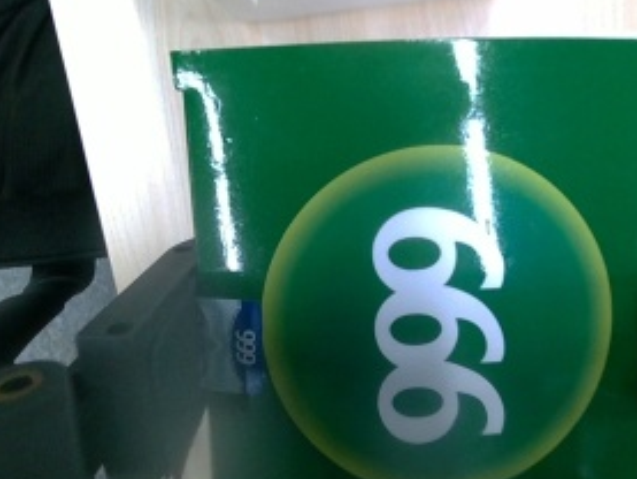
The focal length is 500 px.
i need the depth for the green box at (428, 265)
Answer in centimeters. Roughly 7.5 centimeters.
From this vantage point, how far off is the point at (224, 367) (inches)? Roughly 3.3 inches from the viewpoint.
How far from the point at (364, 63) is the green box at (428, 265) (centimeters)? Just about 3.2 centimeters.
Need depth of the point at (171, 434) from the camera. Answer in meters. It's roughly 0.076 meters from the lens.
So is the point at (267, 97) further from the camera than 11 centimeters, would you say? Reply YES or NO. NO.
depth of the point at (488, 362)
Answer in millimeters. It's roughly 76 millimeters from the lens.
